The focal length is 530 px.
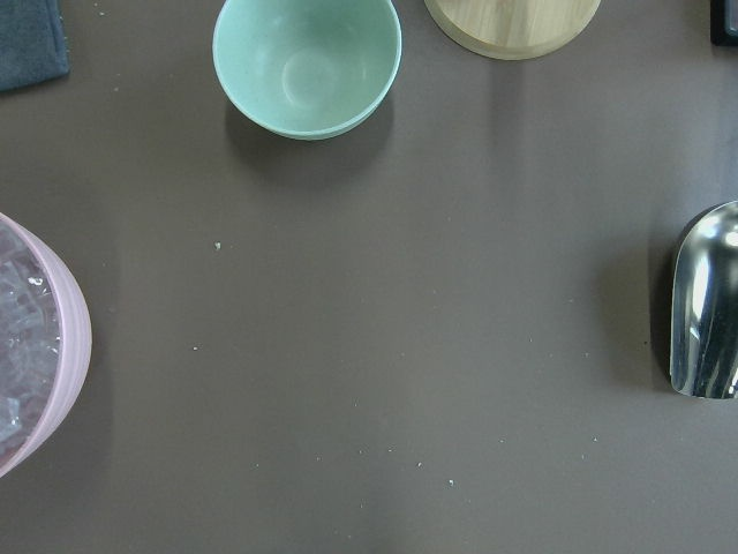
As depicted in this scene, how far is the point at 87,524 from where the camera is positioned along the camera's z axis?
40.8 cm

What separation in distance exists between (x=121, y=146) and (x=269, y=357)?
0.689ft

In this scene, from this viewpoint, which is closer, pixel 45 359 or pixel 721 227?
pixel 45 359

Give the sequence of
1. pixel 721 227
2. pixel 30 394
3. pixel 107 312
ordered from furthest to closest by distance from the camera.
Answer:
1. pixel 107 312
2. pixel 721 227
3. pixel 30 394

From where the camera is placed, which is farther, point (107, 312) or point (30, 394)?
point (107, 312)

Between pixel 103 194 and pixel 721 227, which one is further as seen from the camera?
pixel 103 194

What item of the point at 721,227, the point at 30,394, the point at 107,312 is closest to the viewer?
the point at 30,394

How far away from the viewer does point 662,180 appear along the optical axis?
0.419 metres

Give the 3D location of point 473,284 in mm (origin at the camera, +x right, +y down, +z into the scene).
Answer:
(80, 7, 416)

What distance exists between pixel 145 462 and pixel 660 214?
0.443 meters

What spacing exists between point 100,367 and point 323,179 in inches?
9.02

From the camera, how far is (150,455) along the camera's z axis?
41.1 cm

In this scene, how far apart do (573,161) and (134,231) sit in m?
0.354

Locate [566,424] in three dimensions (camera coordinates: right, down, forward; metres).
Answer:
(0.149, 0.113, 0.404)

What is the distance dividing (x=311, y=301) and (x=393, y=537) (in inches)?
7.40

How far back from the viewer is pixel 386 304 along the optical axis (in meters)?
0.416

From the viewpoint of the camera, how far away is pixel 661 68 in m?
0.427

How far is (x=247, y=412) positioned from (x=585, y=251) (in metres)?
0.291

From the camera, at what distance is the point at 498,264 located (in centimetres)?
41.6

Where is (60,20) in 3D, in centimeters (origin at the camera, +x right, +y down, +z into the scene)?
(-25.5, -21.0, 43.6)

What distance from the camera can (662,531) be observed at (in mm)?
395

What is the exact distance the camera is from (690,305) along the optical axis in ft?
1.270

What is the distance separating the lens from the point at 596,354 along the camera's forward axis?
40.8cm
